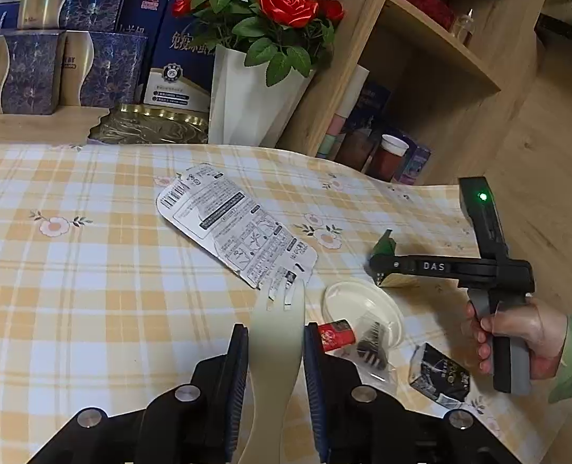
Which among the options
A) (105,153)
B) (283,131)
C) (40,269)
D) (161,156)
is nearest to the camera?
(40,269)

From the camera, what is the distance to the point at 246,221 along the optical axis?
1.107ft

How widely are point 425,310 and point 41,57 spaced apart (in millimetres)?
739

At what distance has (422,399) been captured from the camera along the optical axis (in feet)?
0.83

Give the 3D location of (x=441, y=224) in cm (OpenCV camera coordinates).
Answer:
(33.3, -1.9, 63.9)

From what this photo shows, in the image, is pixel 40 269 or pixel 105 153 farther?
pixel 105 153

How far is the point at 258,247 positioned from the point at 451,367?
0.23 metres

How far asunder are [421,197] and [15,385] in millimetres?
782

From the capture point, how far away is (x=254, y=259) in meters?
0.31

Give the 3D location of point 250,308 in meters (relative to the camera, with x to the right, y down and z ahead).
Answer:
(-0.030, 0.065, 0.271)

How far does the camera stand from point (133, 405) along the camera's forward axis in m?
0.17

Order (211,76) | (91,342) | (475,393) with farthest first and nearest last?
(211,76) → (475,393) → (91,342)

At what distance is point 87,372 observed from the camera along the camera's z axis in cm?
16.8

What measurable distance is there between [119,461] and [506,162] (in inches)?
36.95

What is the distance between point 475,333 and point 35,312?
1.258 ft

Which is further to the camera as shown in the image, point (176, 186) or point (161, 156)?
point (161, 156)

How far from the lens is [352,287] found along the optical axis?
345 mm

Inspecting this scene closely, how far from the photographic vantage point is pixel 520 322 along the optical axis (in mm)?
225

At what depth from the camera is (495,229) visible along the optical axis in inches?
10.19

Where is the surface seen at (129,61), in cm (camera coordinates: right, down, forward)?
(-30.2, -34.0, 52.1)

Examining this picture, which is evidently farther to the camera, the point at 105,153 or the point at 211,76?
the point at 211,76

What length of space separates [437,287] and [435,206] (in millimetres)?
352

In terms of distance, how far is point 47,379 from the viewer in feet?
0.49
